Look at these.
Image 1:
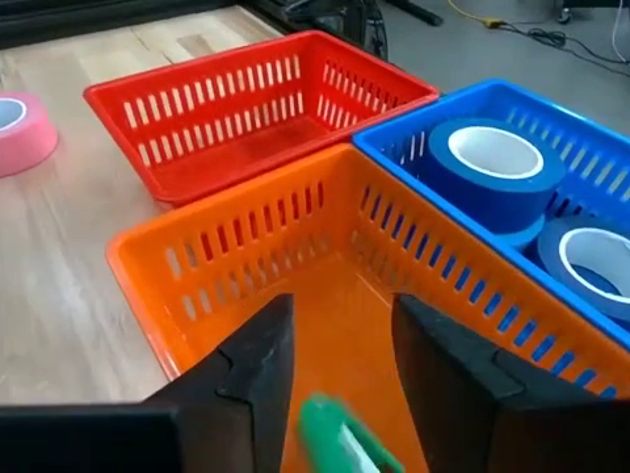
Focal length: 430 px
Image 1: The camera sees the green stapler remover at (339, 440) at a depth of 14 cm.
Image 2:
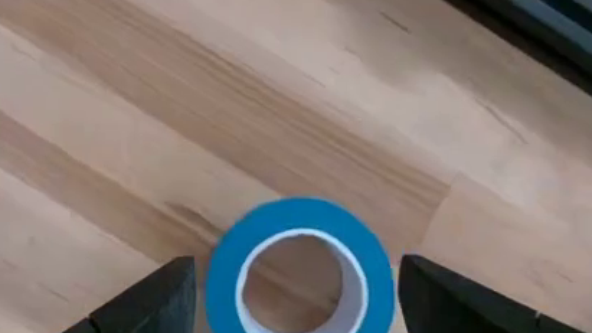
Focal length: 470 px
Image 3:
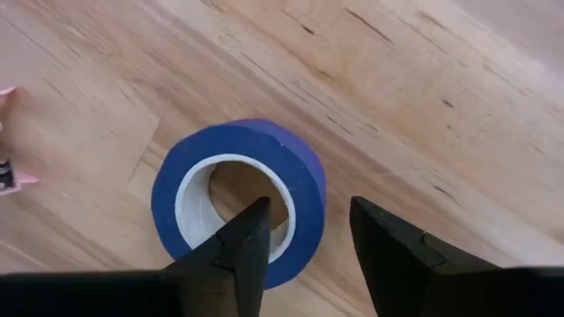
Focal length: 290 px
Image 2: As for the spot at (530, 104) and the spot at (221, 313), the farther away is the spot at (530, 104).
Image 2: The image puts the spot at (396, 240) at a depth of 17 cm.
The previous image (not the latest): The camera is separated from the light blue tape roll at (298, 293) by 17 cm.
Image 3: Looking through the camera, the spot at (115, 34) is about 11 cm away.
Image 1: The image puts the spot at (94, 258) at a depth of 21 cm.
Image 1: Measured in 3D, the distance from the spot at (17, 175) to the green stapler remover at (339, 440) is 25 cm.
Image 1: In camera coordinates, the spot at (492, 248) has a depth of 15 cm.
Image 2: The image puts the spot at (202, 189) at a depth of 16 cm.
